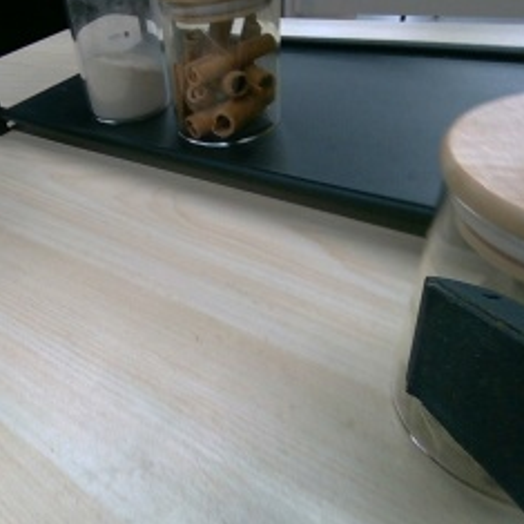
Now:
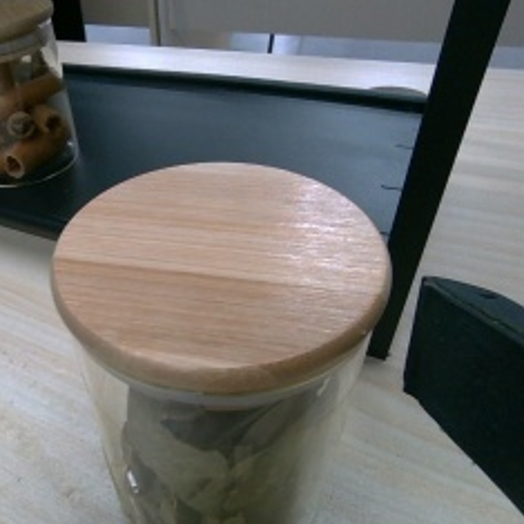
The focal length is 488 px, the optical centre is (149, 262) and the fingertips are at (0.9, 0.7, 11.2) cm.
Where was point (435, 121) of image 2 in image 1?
out of view
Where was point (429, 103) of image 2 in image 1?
out of view
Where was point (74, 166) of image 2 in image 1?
[278, 127]
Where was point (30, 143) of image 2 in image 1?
[240, 103]
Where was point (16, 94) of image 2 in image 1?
[236, 53]
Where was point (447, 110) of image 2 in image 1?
out of view
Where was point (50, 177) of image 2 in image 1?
[250, 139]
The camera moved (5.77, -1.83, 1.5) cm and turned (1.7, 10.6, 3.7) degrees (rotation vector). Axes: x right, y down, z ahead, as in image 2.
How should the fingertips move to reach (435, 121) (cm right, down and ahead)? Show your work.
Match in image 1: out of view, so can't triangulate
Depth ≈ 12.5 cm
Right of the camera = (x − centre x) × depth ÷ focal length = (435 − 149) × 12.5 ÷ 488 = 7.3 cm
Down from the camera = (y − centre y) × depth ÷ focal length = (121 − 262) × 12.5 ÷ 488 = -3.6 cm
From the fingertips = (right, down, depth) − fingertips = (7.3, -3.6, 12.5) − (0.9, 0.7, 11.2) = (6.4, -4.3, 1.3) cm
Between the fingers? no
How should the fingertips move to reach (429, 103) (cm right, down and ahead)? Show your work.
Match in image 1: out of view, so can't triangulate
Depth ≈ 12.4 cm
Right of the camera = (x − centre x) × depth ÷ focal length = (429 − 149) × 12.4 ÷ 488 = 7.1 cm
Down from the camera = (y − centre y) × depth ÷ focal length = (103 − 262) × 12.4 ÷ 488 = -4.0 cm
From the fingertips = (right, down, depth) − fingertips = (7.1, -4.0, 12.4) − (0.9, 0.7, 11.2) = (6.2, -4.7, 1.2) cm
Between the fingers? no
